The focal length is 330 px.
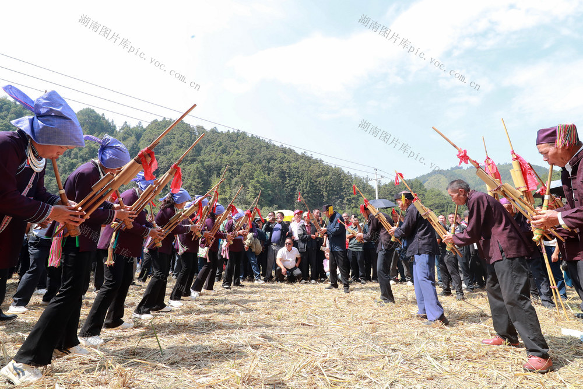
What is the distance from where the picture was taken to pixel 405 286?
9.43 meters

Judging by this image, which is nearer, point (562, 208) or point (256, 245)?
point (562, 208)

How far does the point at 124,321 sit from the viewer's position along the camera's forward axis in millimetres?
4773

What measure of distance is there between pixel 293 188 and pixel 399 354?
69067 millimetres

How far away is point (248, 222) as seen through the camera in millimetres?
9594

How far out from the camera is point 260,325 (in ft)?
15.6

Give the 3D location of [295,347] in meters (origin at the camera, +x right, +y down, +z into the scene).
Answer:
(0.04, 1.72, 3.72)

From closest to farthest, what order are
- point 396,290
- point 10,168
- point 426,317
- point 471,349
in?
point 10,168 → point 471,349 → point 426,317 → point 396,290

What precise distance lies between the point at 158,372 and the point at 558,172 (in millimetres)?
38488

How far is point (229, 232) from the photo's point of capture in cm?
920

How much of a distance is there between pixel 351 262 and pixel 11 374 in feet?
29.8

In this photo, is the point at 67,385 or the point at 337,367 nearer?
the point at 67,385

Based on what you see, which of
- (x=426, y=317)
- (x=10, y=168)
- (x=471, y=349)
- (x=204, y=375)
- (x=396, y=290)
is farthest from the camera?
(x=396, y=290)

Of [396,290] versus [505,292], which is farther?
[396,290]

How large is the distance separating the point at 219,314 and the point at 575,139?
17.2 feet

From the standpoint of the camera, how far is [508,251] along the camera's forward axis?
338 cm

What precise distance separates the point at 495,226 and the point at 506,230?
0.14 meters

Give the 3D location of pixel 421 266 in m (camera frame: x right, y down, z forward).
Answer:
(2.04, 1.13, 5.20)

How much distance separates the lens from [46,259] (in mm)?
5914

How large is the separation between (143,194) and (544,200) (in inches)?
175

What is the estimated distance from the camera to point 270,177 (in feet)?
243

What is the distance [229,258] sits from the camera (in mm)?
8984

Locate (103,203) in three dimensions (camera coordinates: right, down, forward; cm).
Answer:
(-197, 10, 348)
